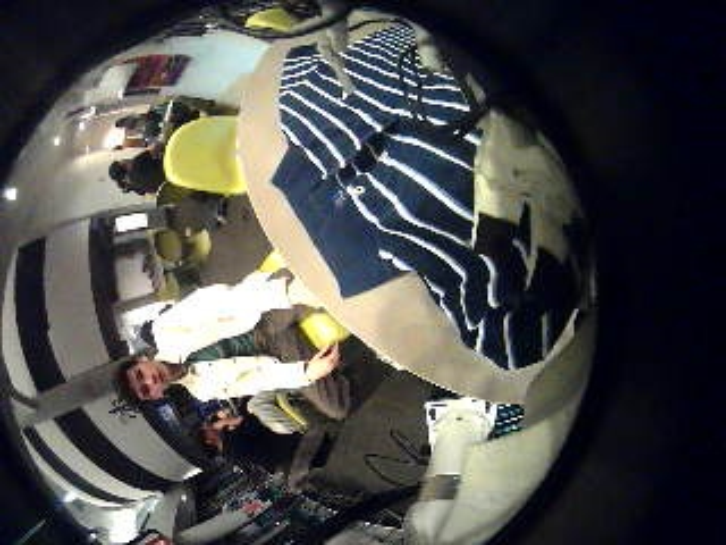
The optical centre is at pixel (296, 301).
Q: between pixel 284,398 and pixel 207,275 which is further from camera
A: Pixel 207,275 lies farther out.
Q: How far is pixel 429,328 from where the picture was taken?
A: I'd say 0.16 m.
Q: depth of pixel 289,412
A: 1.14 m from the camera.
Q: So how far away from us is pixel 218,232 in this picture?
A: Roughly 2.10 m.
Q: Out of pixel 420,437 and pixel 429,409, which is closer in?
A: Pixel 429,409 is closer.
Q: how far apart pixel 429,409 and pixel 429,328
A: It's about 0.19 m.
